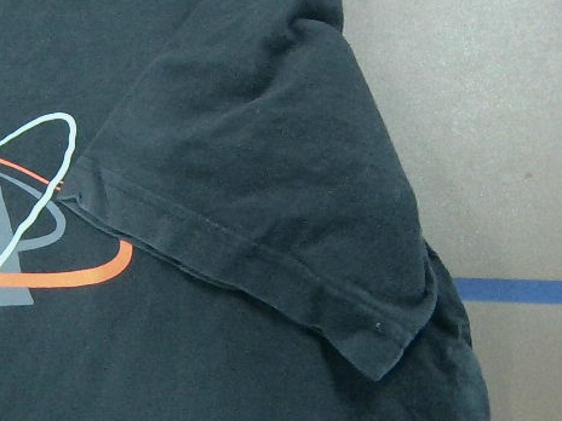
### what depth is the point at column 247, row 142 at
Approximately 25.3 cm.

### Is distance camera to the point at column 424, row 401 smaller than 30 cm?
Yep.

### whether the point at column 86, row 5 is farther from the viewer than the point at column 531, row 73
Yep.

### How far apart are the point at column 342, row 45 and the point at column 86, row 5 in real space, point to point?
Approximately 15.3 cm.

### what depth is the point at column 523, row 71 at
Approximately 26.9 cm.

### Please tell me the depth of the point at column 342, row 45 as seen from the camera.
Approximately 26.3 cm.

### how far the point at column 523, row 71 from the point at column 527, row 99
Approximately 1.4 cm.

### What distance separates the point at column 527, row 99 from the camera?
Approximately 26.5 cm.

